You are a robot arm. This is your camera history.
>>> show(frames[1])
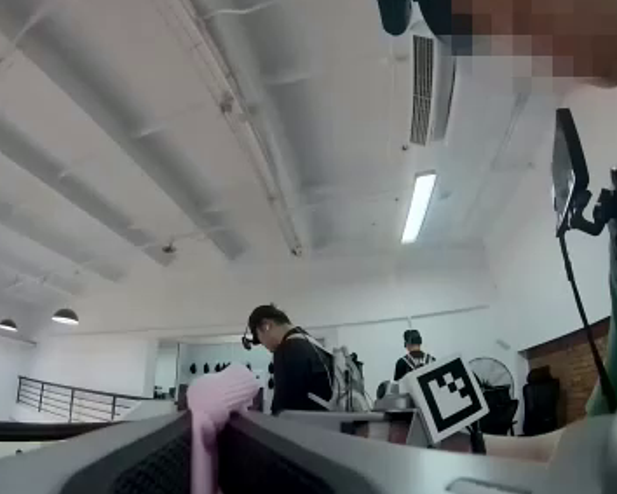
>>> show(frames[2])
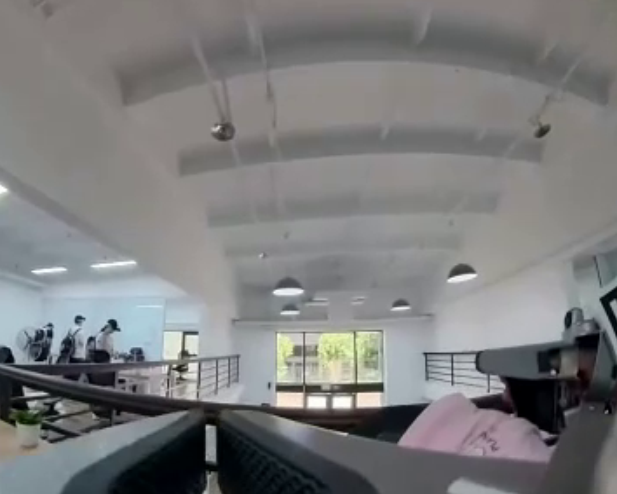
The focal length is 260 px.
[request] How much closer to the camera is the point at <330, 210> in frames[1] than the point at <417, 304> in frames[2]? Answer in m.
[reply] 4.23 m
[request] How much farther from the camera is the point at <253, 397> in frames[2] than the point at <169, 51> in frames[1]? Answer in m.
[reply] 5.17 m
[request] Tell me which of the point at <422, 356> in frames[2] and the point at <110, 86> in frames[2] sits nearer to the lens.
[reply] the point at <110, 86> in frames[2]
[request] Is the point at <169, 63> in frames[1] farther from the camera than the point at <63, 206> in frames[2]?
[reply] yep
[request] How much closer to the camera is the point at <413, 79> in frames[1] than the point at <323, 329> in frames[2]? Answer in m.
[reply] 5.94 m
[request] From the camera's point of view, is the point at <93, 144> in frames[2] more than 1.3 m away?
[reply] yep
